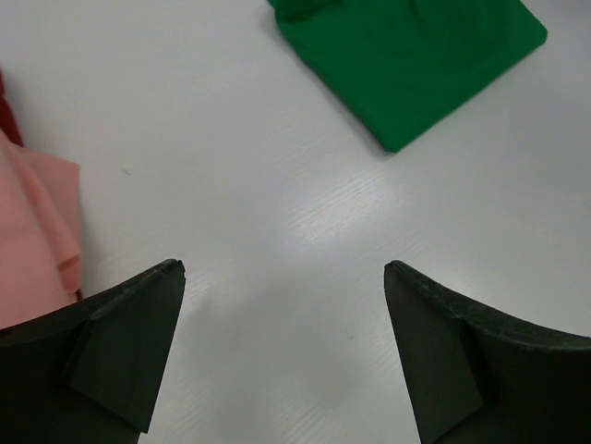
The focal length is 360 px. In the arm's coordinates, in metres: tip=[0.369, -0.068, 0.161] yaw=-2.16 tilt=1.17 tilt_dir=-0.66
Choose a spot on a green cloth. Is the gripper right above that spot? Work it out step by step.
Green cloth: at (403, 60)
Spot straight below the gripper: (260, 297)
Gap right in the picture ≈ 0.135 m
Gap up in the picture ≈ 0.235 m
Picture right, in the arm's axes = (cos(yaw), sin(yaw)) = (cos(-2.16), sin(-2.16)) = (-0.556, -0.831)
Picture up, in the arm's axes = (-sin(yaw), cos(yaw)) = (0.831, -0.556)
Move = gap right * picture right + gap up * picture up = 0.135 * (-0.556, -0.831) + 0.235 * (0.831, -0.556) = (0.120, -0.243) m
Goal = tip + move = (0.369, -0.068) + (0.120, -0.243) = (0.489, -0.311) m
Length of the move = sqrt(0.120^2 + (-0.243)^2) = 0.271 m
Lined up (within 0.02 m)? 0.271 >= 0.02, so no
